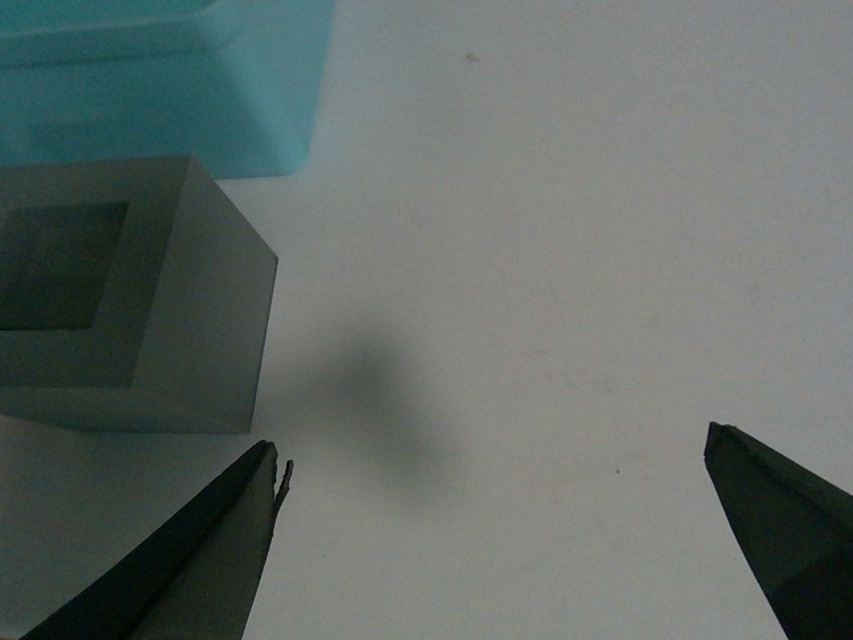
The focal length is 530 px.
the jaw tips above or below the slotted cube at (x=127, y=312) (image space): Below
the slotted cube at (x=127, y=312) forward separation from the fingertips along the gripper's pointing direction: 0.08 meters
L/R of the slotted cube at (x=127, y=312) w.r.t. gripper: Left
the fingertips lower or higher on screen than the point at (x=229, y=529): Higher
